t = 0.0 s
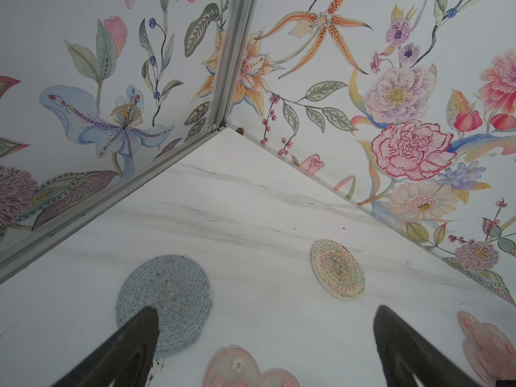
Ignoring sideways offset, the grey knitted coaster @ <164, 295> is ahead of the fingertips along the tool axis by one hundred thirty-one millimetres.
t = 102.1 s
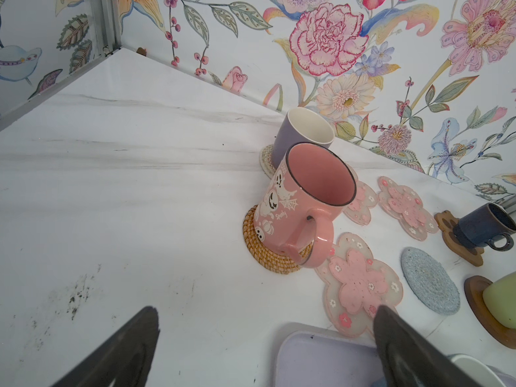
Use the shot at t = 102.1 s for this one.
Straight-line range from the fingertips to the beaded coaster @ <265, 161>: three hundred twenty-nine millimetres.
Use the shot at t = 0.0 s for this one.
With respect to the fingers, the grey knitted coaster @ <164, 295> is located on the left.
